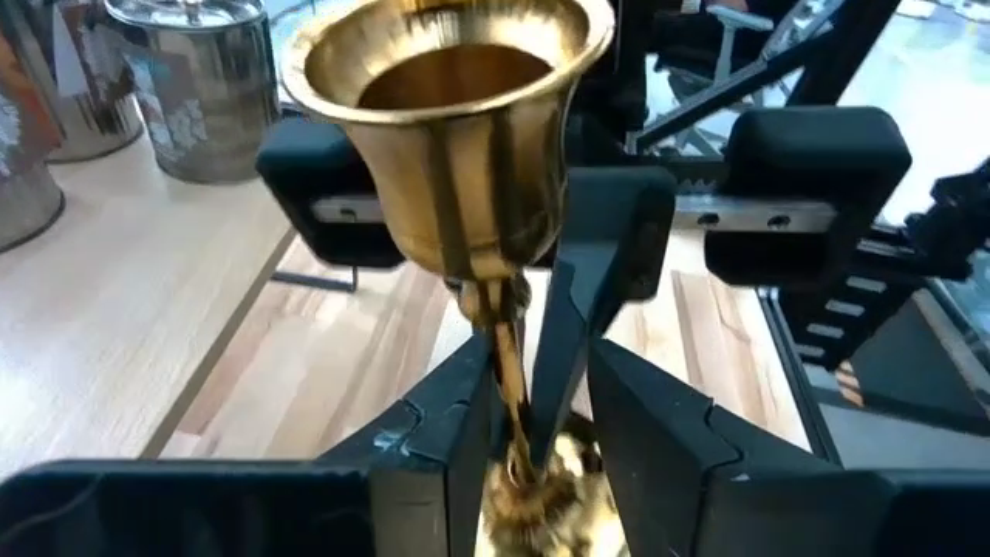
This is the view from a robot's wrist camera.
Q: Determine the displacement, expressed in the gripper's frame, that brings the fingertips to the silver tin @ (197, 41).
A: left: 6.4in, up: 3.4in, forward: 7.1in
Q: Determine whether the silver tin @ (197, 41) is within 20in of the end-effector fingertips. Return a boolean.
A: true
